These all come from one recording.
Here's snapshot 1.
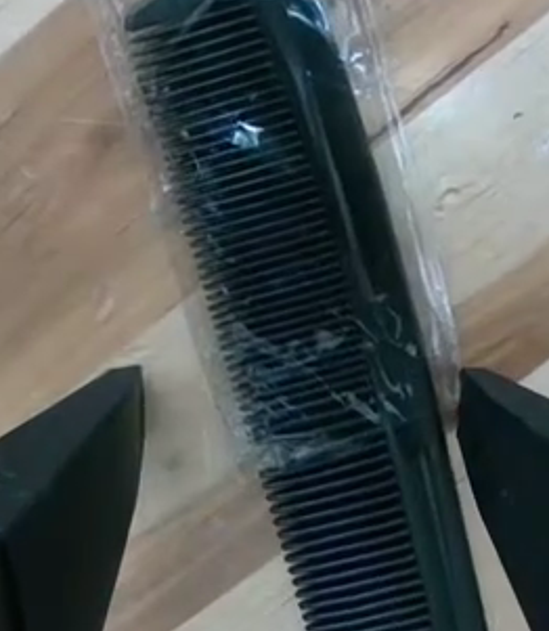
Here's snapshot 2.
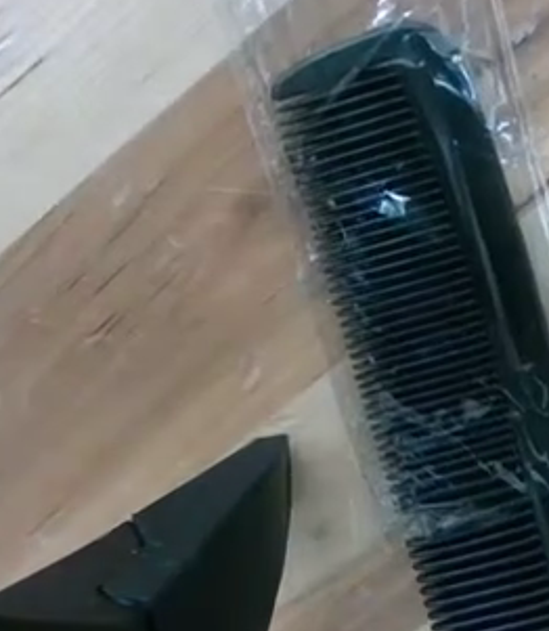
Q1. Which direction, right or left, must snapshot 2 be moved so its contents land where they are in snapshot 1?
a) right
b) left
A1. b) left

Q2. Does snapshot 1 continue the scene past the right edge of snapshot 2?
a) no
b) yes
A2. b) yes

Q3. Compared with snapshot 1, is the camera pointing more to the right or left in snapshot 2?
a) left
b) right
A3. a) left

